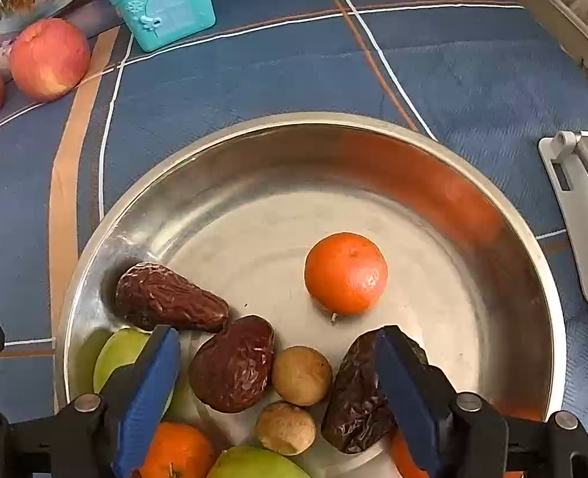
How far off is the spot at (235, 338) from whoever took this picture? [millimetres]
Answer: approx. 144 millimetres
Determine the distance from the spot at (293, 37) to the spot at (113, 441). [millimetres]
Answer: approx. 272 millimetres
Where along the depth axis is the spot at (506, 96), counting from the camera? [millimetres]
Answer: approx. 207 millimetres
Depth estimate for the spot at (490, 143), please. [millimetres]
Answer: approx. 194 millimetres
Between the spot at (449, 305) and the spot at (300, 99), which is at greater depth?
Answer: the spot at (300, 99)
